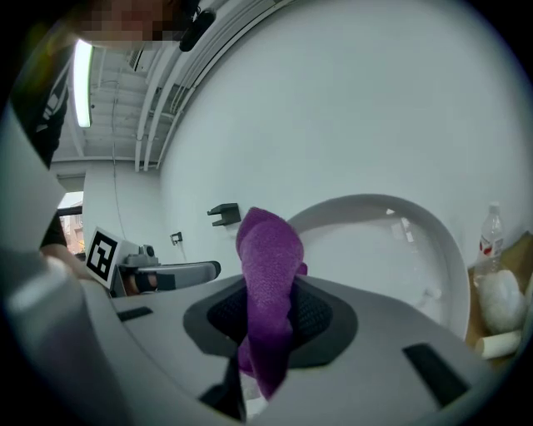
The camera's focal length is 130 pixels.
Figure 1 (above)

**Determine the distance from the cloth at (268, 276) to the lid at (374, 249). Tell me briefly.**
Approximately 0.158m.

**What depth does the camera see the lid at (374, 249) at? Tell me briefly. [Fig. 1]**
It's about 0.141m away.

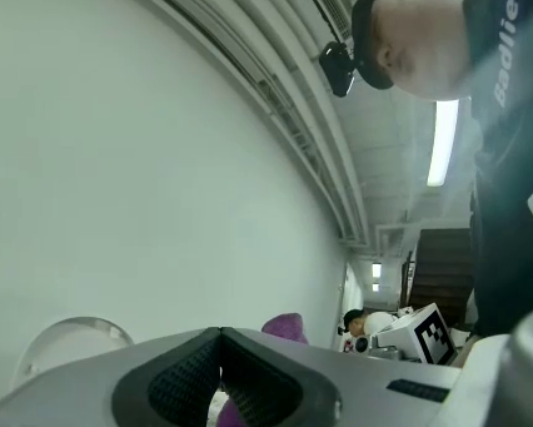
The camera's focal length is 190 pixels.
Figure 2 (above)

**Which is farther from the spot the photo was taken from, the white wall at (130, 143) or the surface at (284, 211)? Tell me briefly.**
The surface at (284, 211) is deeper.

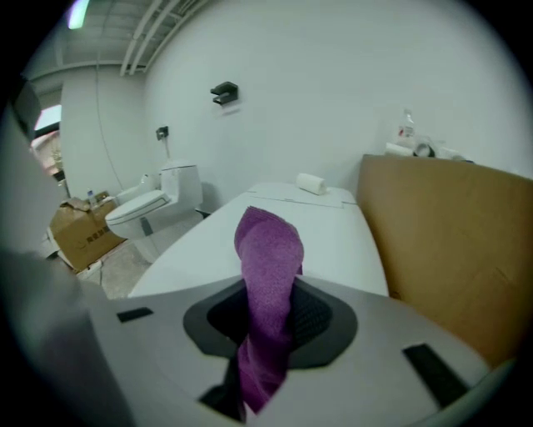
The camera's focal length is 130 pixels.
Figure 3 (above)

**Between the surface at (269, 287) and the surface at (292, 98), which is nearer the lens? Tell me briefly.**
Looks like the surface at (269, 287).

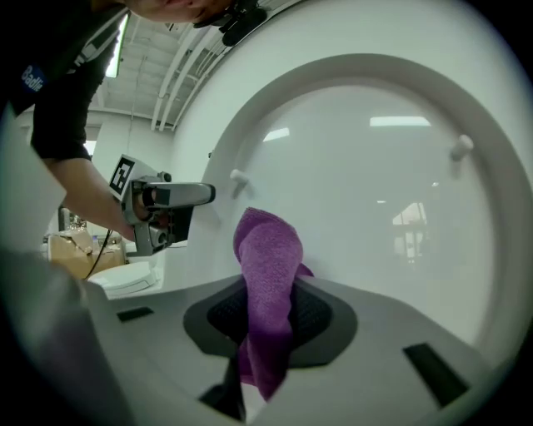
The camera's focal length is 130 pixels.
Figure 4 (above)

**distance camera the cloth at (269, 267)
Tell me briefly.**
It's roughly 0.083m from the lens.

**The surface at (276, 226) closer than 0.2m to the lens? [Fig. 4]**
yep

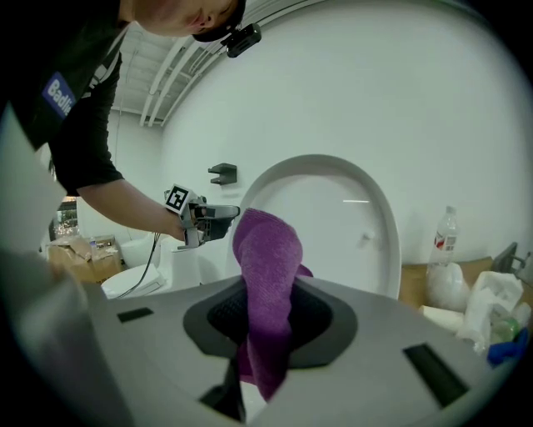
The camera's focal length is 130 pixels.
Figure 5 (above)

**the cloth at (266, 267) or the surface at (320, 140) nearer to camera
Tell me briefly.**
The cloth at (266, 267) is closer to the camera.

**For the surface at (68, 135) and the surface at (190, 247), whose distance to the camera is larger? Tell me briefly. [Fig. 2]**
the surface at (190, 247)

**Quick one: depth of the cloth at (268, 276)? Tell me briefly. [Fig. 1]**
0.082m or so.

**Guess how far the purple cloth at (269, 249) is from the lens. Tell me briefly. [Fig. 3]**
I'd say 0.095m.

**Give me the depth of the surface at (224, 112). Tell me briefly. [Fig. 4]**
0.686m or so.

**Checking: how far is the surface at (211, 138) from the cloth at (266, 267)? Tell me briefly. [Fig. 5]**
About 1.027m.

